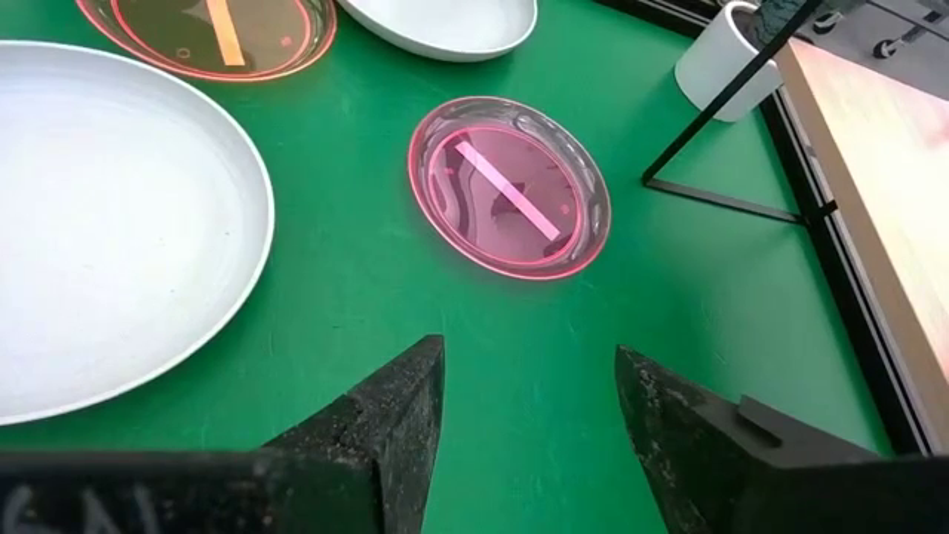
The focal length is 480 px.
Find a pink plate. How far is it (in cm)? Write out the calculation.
Location: (509, 184)
Edges: (421, 122), (596, 254)
Size in pixels = sqrt((596 - 421)^2 + (254 - 122)^2) = 219 px
Physical size ≈ 15.4 cm
Distance = focal length * physical size / size in pixels = 480 * 15.4 / 219 = 33.8 cm
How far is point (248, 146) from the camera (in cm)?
26.0
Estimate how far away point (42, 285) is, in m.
0.219
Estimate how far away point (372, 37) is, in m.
0.370
